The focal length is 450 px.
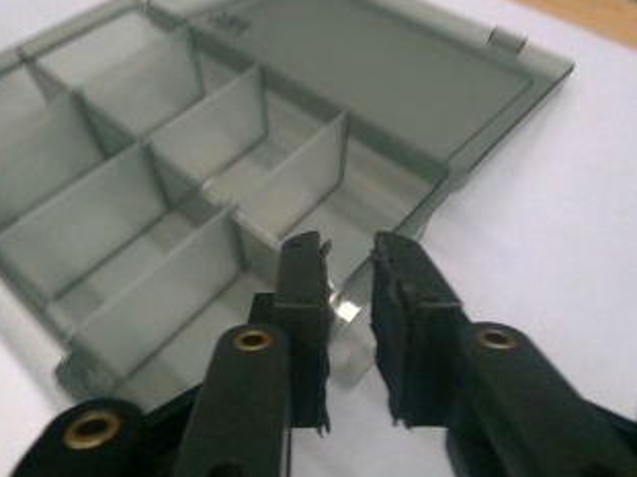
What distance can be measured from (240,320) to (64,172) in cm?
11.1

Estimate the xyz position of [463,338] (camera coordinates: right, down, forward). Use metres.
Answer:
(0.023, 0.016, 0.071)

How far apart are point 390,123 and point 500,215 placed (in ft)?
0.240

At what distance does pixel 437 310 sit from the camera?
75 millimetres

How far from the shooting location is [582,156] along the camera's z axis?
0.728ft

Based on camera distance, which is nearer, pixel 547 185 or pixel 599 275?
pixel 599 275

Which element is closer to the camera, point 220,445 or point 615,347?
point 220,445

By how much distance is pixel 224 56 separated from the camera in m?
0.209

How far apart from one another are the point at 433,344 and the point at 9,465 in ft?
0.492

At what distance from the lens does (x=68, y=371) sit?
4.28 inches

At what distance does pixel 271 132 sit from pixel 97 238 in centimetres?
9.9

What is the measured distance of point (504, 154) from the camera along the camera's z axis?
22.2cm

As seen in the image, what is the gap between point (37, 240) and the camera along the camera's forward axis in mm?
153

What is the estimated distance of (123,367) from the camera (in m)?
0.153

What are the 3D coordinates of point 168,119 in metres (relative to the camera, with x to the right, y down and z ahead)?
(-0.079, -0.063, 0.233)

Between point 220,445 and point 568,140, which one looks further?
point 568,140

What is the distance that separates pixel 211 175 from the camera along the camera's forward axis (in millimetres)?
209

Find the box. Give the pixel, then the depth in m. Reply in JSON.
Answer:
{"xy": [130, 191], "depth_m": 0.174}
